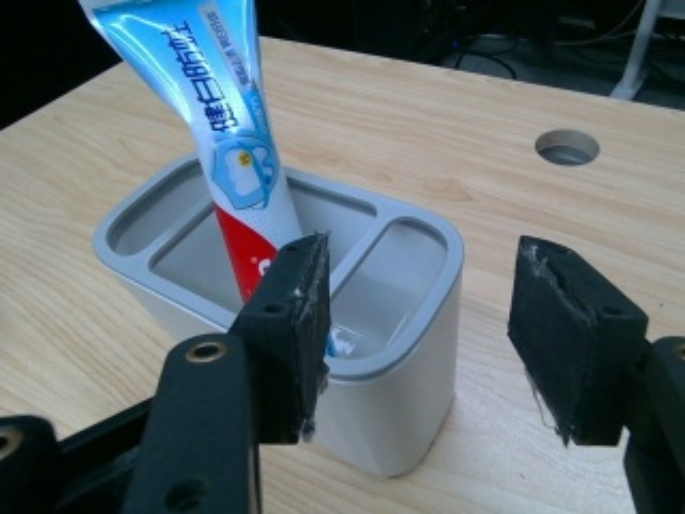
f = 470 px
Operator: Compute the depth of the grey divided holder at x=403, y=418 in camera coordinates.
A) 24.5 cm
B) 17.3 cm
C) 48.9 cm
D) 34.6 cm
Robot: B
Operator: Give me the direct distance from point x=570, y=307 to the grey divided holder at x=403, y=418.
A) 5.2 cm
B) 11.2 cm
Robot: B
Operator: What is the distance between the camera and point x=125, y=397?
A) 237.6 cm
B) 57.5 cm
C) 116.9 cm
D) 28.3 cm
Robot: D
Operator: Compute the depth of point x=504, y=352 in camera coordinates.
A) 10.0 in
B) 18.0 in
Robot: A
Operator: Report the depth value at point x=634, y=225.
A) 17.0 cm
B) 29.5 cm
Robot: B
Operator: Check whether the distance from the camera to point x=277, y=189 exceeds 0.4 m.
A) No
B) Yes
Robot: A
